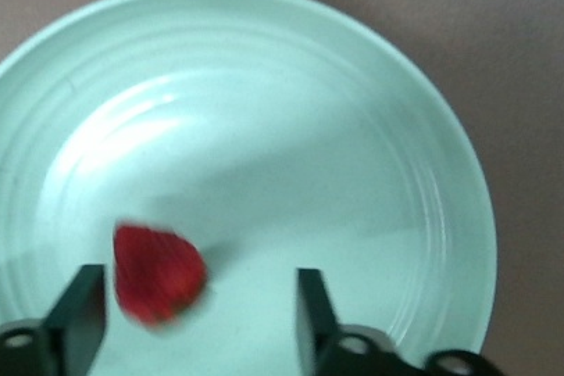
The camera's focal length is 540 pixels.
Input: narrower than 6 cm, the blurred red strawberry at <159, 272>?
Output: yes
Input: How far back from the lens is the plate at <245, 89>?
Output: 19.7 cm
